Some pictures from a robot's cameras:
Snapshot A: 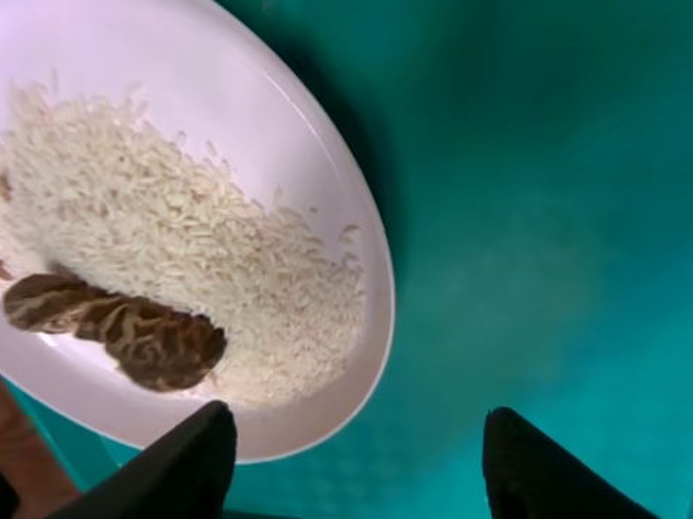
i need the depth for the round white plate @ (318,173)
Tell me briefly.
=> That's 5.4 inches.
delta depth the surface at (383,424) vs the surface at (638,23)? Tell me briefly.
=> 3.5 inches behind.
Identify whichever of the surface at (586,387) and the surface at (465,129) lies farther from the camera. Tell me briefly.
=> The surface at (586,387) is the farther one.
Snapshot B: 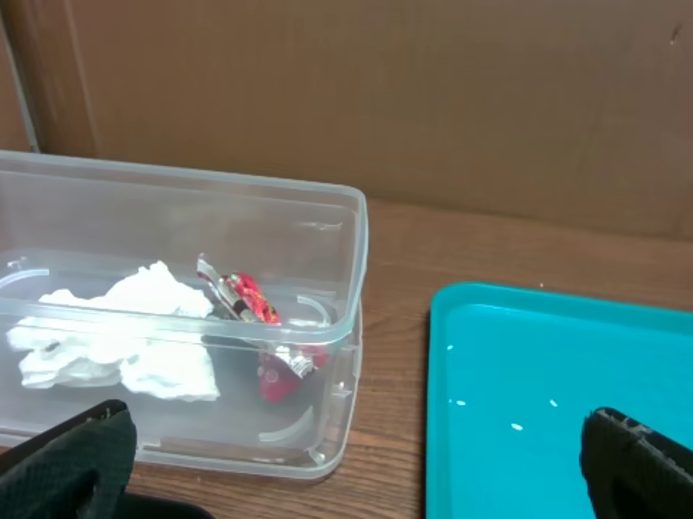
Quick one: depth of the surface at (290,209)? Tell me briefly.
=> That's 14.9 inches.
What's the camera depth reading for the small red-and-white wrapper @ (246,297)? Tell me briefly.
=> 13.8 inches.
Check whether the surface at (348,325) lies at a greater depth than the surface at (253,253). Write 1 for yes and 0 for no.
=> 0
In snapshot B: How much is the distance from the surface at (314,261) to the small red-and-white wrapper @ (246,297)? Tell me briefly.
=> Around 3.0 inches, point to point.
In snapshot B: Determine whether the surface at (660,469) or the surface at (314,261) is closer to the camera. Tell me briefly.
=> The surface at (660,469).
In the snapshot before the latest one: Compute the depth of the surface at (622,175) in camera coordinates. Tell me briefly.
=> 4.8 inches or so.
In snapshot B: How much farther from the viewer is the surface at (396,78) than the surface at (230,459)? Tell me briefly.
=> Just about 11.0 inches.
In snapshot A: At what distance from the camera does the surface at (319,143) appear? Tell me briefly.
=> About 5.1 inches from the camera.
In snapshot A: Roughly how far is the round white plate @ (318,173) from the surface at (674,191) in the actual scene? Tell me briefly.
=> Straight line: 3.8 inches.
